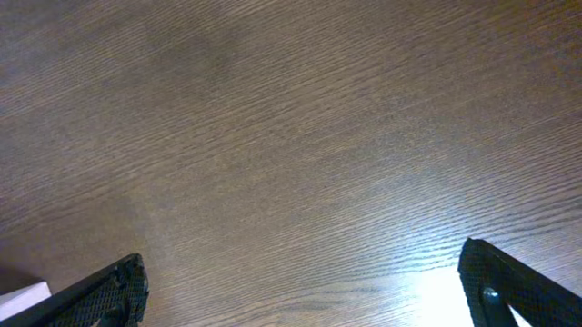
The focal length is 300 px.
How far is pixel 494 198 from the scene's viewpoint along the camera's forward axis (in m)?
0.258

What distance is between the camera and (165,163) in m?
0.272

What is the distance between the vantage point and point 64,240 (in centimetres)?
28.5

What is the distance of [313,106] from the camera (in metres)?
0.260

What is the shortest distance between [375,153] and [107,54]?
0.845ft

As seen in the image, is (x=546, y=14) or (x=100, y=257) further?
(x=100, y=257)

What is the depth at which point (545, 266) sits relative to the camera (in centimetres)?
26.1

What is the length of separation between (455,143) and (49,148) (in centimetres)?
37.3

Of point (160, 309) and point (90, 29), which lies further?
point (160, 309)

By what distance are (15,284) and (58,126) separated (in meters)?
0.167

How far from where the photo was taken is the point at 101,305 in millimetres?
73

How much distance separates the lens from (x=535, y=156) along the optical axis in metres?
0.253

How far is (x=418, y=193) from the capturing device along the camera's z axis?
0.858ft

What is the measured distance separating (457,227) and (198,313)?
10.05 inches

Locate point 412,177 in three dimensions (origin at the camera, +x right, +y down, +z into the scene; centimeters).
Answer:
(11.0, 1.4, 26.1)

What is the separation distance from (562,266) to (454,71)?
199 mm

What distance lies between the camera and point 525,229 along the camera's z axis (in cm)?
25.9

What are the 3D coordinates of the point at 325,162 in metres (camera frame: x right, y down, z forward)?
(0.033, 0.000, 0.264)

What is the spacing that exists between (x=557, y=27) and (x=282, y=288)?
32.6 cm

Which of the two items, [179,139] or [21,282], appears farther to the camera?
[21,282]

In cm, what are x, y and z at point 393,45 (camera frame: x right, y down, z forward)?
(9.0, -10.0, 25.2)
